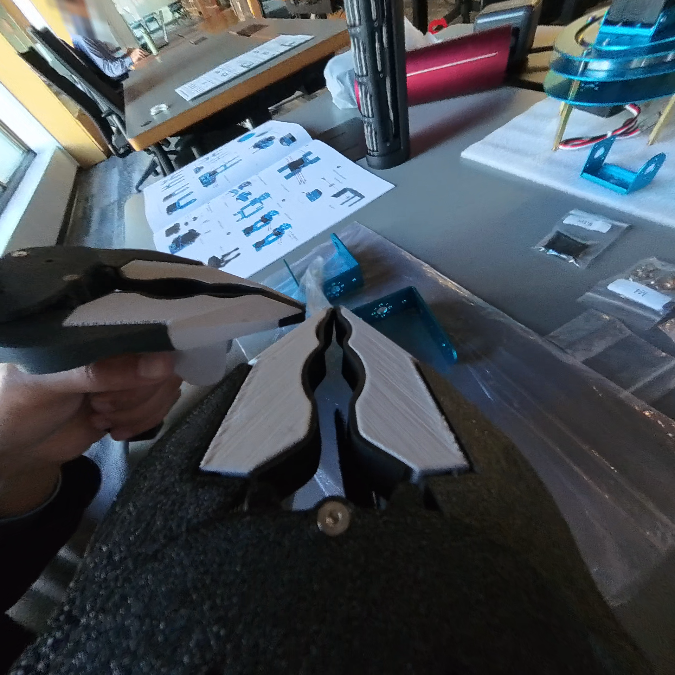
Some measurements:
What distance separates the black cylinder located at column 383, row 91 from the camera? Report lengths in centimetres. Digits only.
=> 29.7
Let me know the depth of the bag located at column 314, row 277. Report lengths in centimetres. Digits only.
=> 16.3
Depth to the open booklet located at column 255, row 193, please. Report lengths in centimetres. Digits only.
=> 40.1
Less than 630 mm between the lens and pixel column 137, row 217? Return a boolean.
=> True
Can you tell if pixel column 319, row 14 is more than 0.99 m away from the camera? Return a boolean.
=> True
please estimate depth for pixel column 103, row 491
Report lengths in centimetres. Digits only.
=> 22.0
